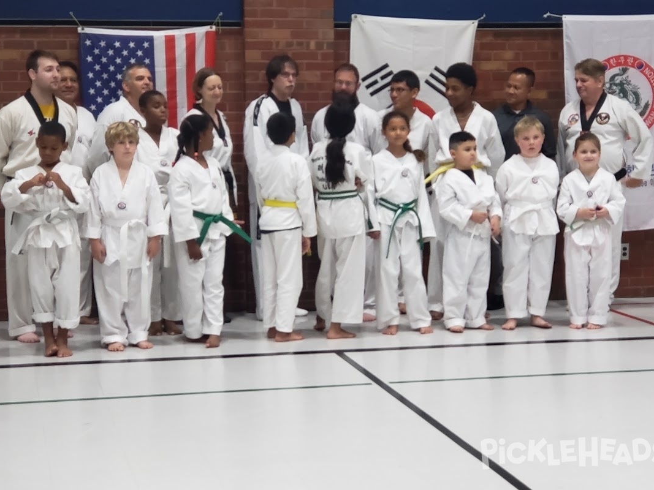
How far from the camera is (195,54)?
6.72 metres

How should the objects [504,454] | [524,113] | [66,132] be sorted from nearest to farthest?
[504,454], [66,132], [524,113]

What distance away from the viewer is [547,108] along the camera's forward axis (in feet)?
23.8

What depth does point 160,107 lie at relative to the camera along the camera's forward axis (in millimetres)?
5885

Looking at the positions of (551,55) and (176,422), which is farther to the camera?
(551,55)

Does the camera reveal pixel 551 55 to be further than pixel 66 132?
Yes

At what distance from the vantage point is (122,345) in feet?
18.1

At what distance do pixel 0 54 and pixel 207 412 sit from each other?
3.63 meters

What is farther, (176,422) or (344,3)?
(344,3)

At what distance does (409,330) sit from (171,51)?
2.56 metres

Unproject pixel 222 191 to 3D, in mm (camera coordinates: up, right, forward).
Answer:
(320, -624, 5707)

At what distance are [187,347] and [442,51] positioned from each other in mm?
2941

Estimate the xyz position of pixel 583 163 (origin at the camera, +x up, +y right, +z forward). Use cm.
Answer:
(52, 163, 608)

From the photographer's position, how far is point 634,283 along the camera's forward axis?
24.8 feet

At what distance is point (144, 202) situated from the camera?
5.49 m

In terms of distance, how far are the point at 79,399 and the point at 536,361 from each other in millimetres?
2337

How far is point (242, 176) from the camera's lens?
691 cm

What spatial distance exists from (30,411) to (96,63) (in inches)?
124

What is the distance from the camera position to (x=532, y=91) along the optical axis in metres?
7.22

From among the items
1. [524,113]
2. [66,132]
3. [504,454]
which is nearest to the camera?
[504,454]

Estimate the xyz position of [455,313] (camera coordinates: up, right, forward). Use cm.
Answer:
(-43, 82, 606)

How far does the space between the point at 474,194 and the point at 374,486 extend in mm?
3118

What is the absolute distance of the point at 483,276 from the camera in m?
6.07
